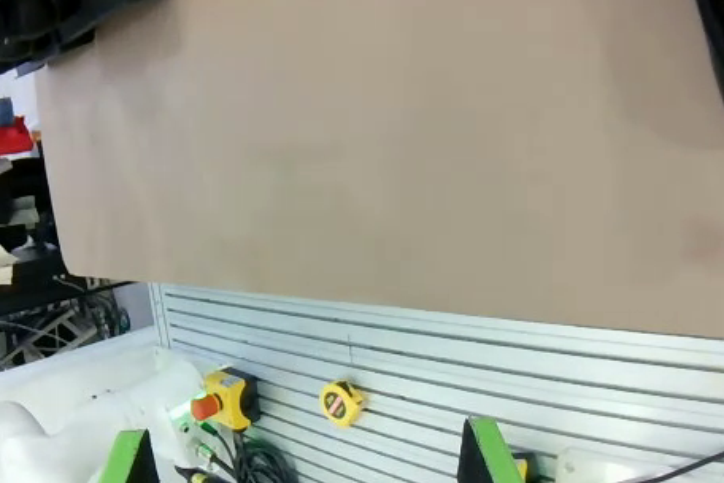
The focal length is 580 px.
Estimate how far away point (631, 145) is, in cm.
32.3
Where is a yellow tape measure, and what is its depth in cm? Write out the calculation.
Location: (342, 402)
Endpoints: (323, 387), (356, 415)
Apparent size = √((356 - 323)² + (415 - 387)²) = 43 px
Physical size ≈ 6.0 cm
Distance from the camera = focal length × physical size / apparent size = 580 × 6.0 / 43 = 80.9 cm
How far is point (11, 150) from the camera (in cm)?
173.4
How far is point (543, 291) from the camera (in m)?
0.394
